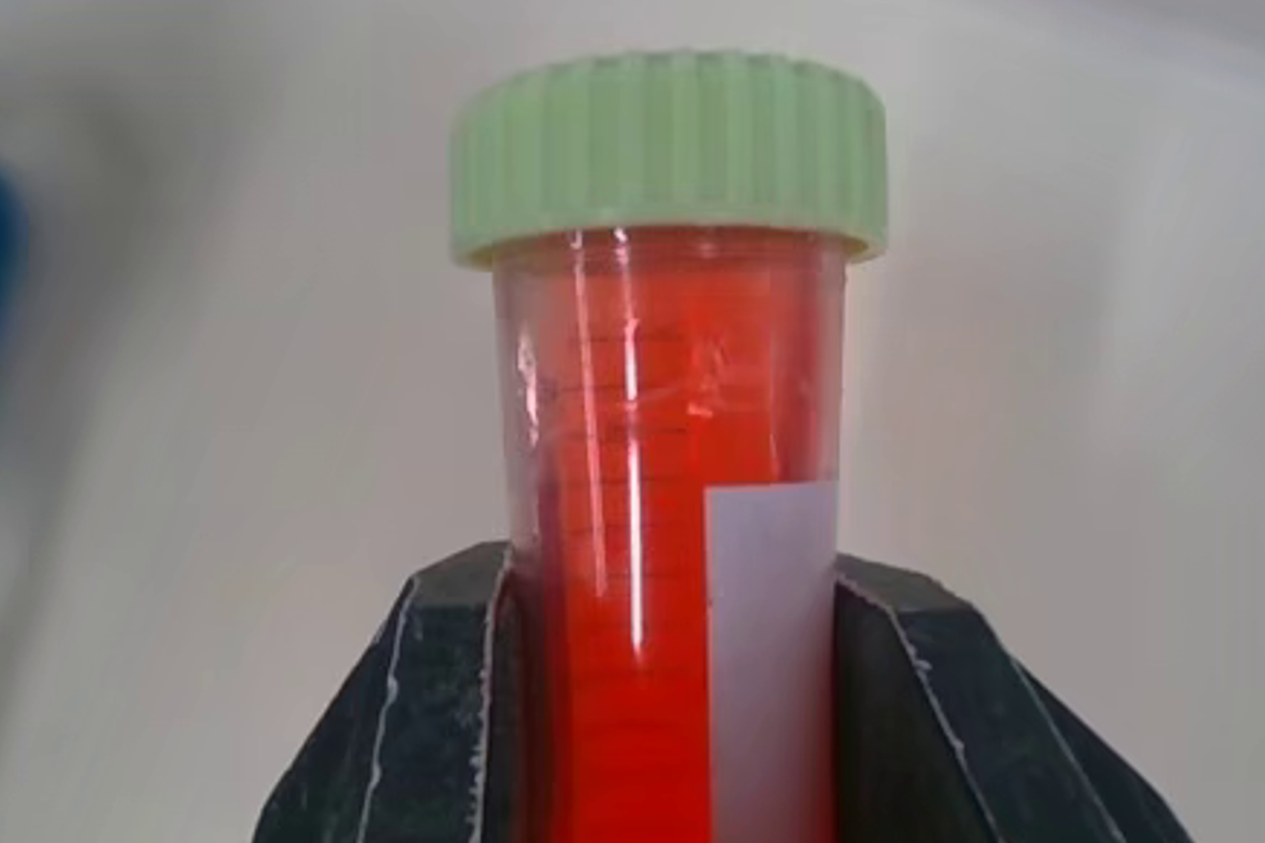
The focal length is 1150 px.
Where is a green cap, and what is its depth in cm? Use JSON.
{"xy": [646, 137], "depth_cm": 7.7}
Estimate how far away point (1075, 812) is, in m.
0.062
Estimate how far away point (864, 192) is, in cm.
8.3
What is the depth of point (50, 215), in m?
0.190
